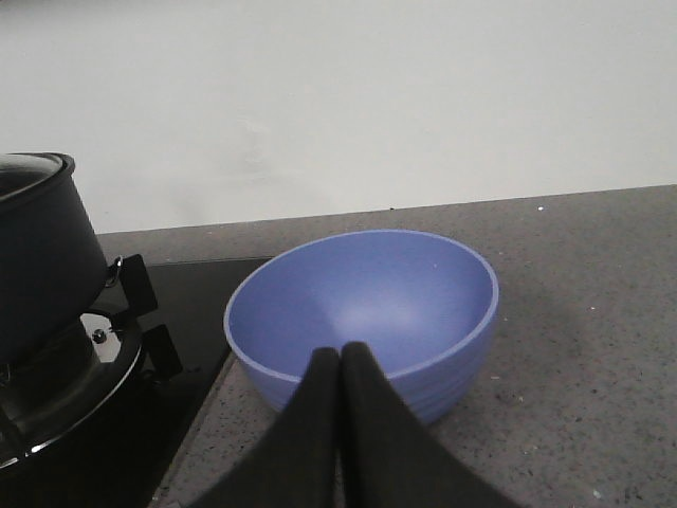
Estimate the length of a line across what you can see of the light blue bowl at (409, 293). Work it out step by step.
True size: about 14.0 cm
Edges: (226, 310), (490, 331)
Size in the image = sqrt((490 - 226)^2 + (331 - 310)^2) = 265 px
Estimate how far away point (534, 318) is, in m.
0.354
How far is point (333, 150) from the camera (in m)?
0.555
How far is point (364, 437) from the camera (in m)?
0.077
